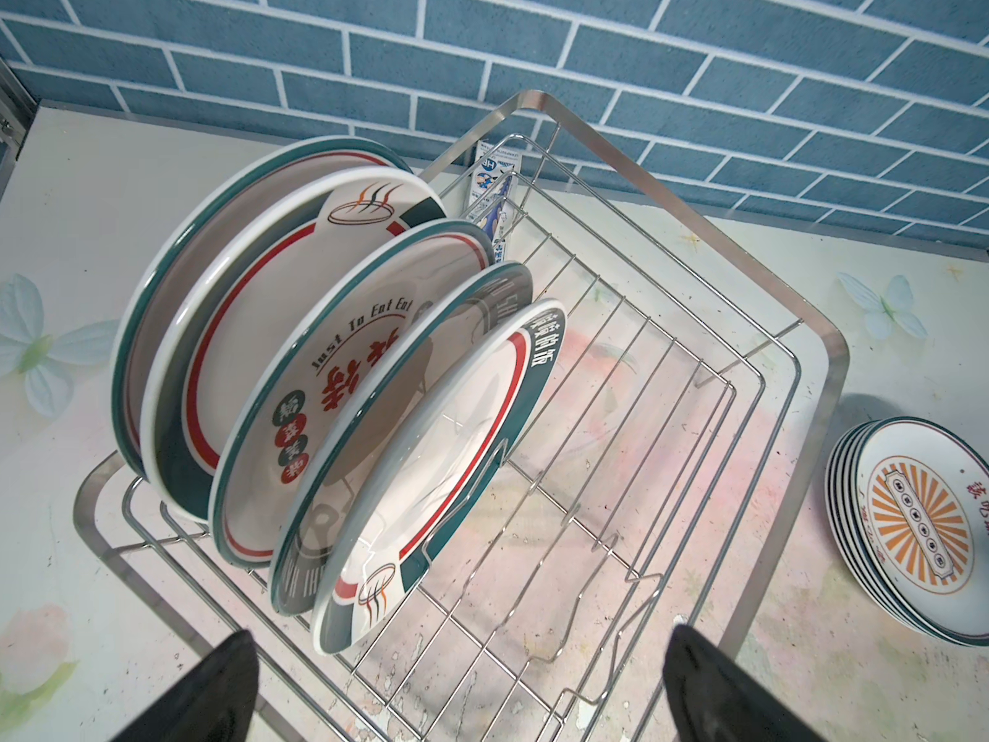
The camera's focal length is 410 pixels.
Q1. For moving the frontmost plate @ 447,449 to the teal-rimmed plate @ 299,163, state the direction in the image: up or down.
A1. up

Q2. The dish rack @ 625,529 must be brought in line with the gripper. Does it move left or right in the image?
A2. left

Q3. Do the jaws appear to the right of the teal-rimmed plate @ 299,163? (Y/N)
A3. Y

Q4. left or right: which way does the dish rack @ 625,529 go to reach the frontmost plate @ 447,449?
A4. left

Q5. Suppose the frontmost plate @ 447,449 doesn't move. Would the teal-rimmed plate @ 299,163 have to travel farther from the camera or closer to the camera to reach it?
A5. farther

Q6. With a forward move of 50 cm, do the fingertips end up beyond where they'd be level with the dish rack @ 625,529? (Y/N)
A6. Y

